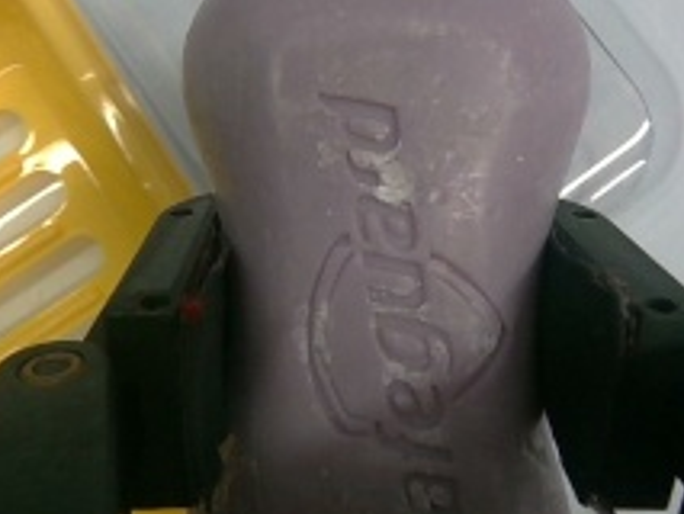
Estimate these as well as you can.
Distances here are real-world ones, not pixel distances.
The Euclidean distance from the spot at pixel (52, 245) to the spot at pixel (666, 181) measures 0.144 m.
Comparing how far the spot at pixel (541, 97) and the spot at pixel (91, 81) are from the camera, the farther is the spot at pixel (91, 81).
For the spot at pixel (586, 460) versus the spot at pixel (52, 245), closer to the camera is the spot at pixel (586, 460).
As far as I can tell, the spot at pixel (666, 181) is 0.168 m from the camera.
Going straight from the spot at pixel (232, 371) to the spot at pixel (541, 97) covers 0.044 m.
